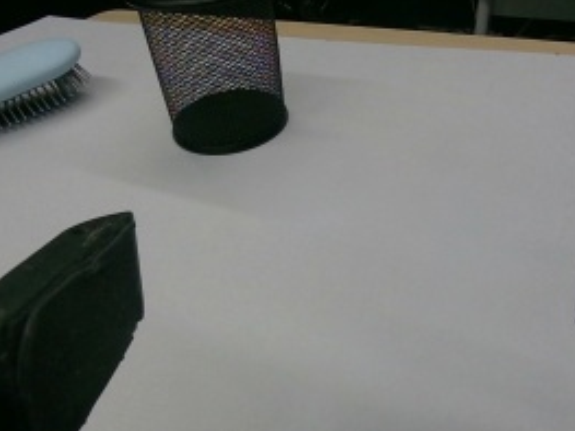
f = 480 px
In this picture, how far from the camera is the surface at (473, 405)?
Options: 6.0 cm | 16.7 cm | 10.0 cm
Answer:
16.7 cm
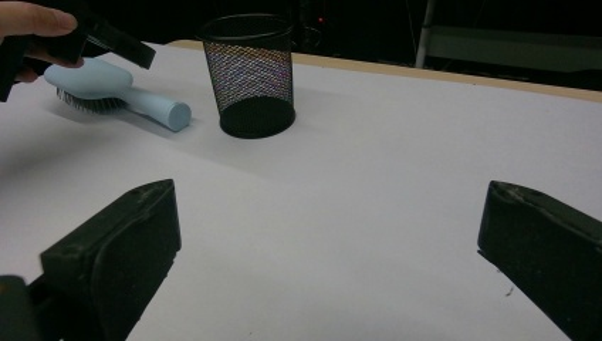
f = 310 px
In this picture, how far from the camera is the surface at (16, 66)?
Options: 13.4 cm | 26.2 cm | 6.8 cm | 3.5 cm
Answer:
26.2 cm
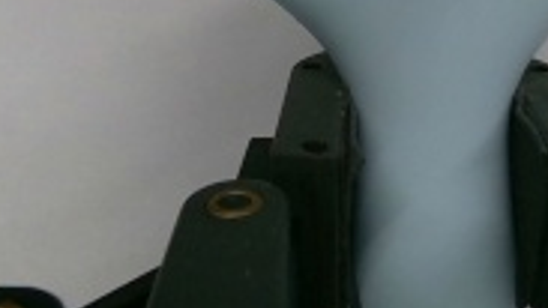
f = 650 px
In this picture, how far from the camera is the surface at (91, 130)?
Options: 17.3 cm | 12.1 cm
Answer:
17.3 cm
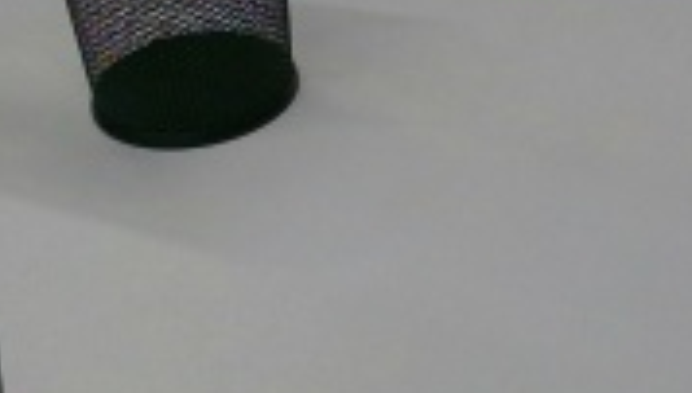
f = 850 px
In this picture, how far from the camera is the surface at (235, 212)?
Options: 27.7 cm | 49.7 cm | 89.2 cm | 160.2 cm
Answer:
27.7 cm
